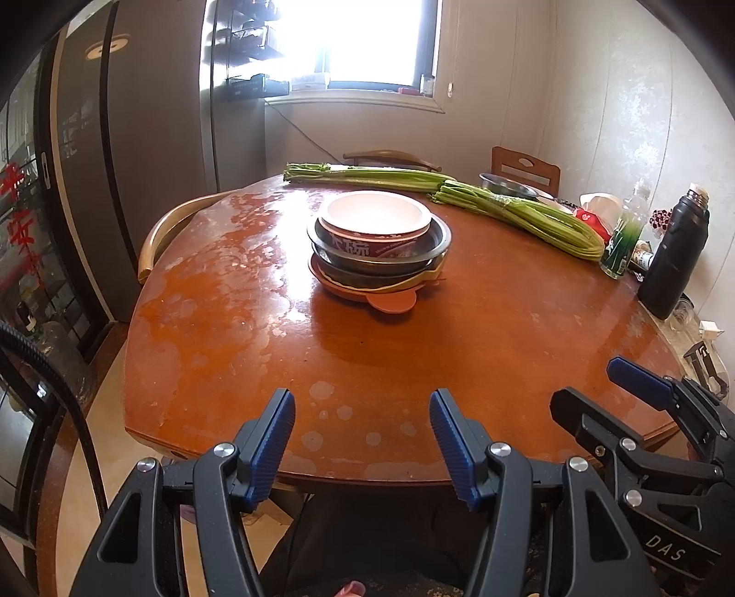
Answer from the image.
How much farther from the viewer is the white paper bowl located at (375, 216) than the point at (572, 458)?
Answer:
0.203 m.
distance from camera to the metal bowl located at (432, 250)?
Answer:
0.244 m.
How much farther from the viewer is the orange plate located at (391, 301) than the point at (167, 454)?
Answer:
0.087 m.
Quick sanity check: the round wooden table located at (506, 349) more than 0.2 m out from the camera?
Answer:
Yes.
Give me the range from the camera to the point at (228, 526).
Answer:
0.048 m.
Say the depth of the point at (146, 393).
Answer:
0.181 m.
